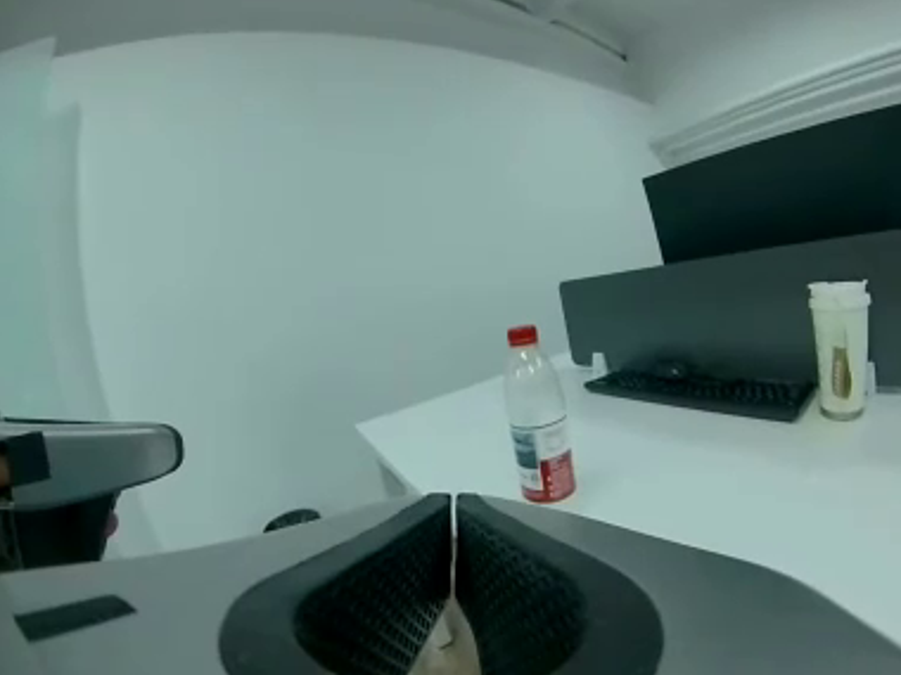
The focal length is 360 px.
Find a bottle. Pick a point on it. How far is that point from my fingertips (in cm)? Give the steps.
Where the fingertips would meet: pixel (440, 486), depth ≈ 10.7 cm
Bottle: pixel (539, 418), depth ≈ 35.2 cm
Forward = object depth - fingertip depth = 35.2 - 10.7 = 24.5 cm
Right of the fingertips ≈ 8.5 cm
Down from the fingertips ≈ 4.9 cm
Total distance = √(forward² + right² + down²) = √(24.5² + 8.5² + 4.9²) = 26.4 cm
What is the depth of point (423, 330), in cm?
169.2
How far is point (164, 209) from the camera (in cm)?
116.7
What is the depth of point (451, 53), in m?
1.891
